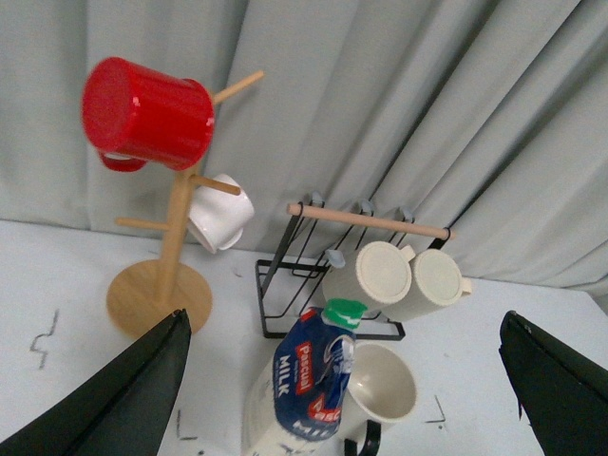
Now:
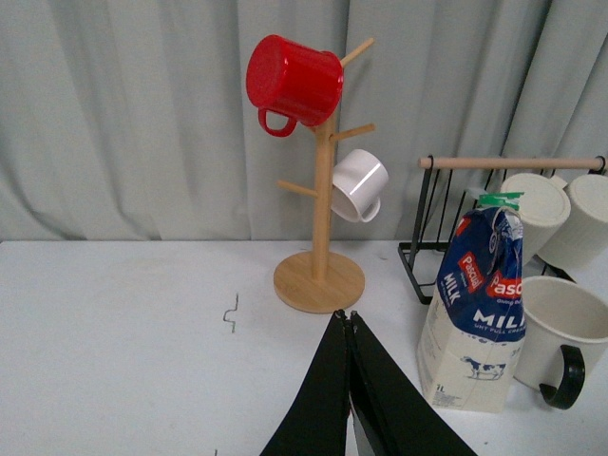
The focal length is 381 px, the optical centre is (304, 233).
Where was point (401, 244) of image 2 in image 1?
[259, 261]
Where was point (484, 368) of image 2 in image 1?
[296, 452]
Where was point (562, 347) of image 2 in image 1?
[368, 421]
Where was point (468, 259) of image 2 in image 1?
[305, 349]
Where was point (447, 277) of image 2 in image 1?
[283, 359]
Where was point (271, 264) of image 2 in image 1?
[108, 271]
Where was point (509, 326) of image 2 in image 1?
[323, 435]
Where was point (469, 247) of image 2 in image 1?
[309, 336]
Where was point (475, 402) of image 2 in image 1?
out of view
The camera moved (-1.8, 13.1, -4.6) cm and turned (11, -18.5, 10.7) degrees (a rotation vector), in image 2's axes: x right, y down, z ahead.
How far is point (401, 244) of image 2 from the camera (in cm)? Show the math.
Match in image 1: (259, 261)
Lens distortion: small
Corrected for the turn = (259, 261) rotated by (-11, 18.5, -10.7) degrees = (397, 334)
Disparity in y = 334 - 244 = 90 px
Pixels from centre = 334 - 233 = 101 px
Depth = (focal length × move down - pixels from centre × move ahead) / disparity = (381 × 13.1 - 101 × (-4.6)) / 90 = (4991.1 - (-464.6)) / 90 = 5455.7 / 90 = 60.6 cm
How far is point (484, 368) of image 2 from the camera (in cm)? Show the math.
Match in image 1: (296, 452)
Lens distortion: small
Corrected for the turn = (296, 452) rotated by (-11, 18.5, -10.7) degrees = (491, 569)
Disparity in y = 569 - 368 = 201 px
Pixels from centre = 569 - 233 = 336 px
Depth = (focal length × move down - pixels from centre × move ahead) / disparity = (381 × 13.1 - 336 × (-4.6)) / 201 = (4991.1 - (-1545.6)) / 201 = 6536.7 / 201 = 32.5 cm
